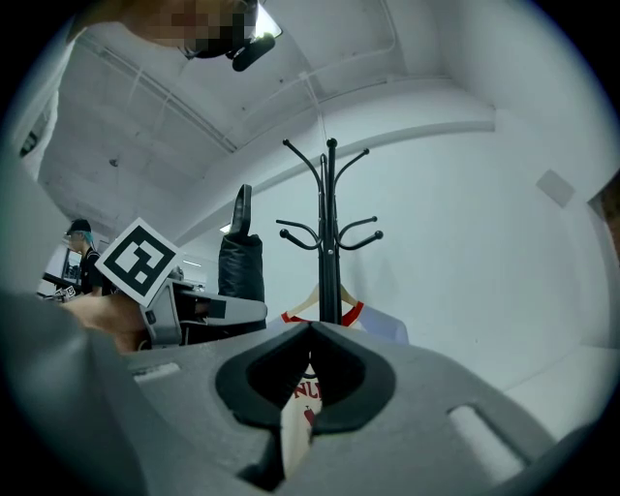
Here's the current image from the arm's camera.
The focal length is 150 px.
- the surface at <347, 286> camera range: 64.1 centimetres
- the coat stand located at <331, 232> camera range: 38.4 centimetres
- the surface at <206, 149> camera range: 224.6 centimetres
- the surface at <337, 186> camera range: 87.8 centimetres
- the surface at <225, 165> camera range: 218.8 centimetres
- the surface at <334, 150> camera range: 26.9 centimetres
